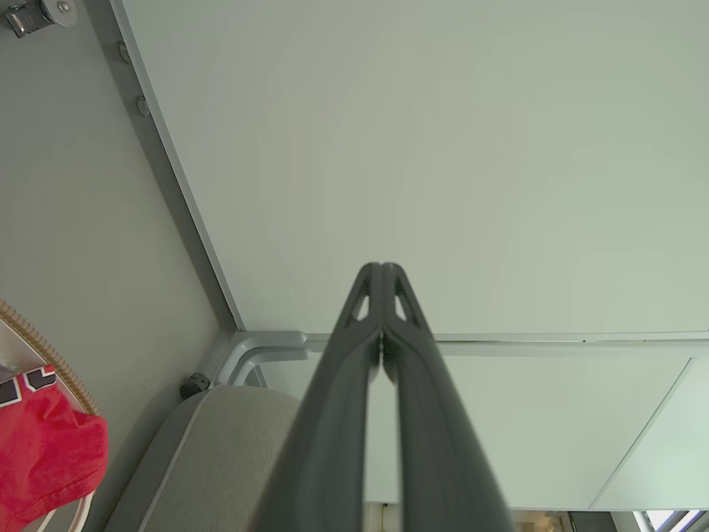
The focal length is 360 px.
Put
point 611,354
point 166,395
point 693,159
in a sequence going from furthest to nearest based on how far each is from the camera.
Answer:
point 611,354
point 166,395
point 693,159

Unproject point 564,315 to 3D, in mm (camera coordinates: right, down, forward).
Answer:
(489, 116, 816)

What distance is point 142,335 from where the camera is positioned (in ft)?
2.312

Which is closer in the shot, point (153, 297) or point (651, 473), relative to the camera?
point (153, 297)

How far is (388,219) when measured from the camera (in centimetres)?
71.5

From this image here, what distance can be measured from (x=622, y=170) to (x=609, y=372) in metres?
0.583

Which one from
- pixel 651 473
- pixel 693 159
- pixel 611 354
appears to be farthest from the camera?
pixel 651 473

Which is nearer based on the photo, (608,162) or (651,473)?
(608,162)

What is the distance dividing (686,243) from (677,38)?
390mm

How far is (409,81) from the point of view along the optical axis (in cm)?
55.4

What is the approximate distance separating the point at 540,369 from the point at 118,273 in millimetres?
980

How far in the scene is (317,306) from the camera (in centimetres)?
88.2

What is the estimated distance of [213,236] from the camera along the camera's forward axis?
30.89 inches

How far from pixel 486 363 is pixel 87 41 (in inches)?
41.63

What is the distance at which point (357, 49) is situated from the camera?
53.5cm

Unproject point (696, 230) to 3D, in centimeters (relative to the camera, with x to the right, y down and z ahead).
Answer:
(64.8, -6.7, 63.3)

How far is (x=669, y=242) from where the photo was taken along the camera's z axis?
2.162 ft

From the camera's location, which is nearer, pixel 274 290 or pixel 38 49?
pixel 38 49

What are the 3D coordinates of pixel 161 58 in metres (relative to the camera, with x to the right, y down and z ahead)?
(-0.312, -0.335, 0.574)

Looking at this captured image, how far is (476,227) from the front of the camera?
700mm

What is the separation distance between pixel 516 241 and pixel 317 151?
427 mm

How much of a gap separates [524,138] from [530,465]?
116.2 centimetres

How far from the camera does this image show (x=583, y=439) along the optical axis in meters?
1.101
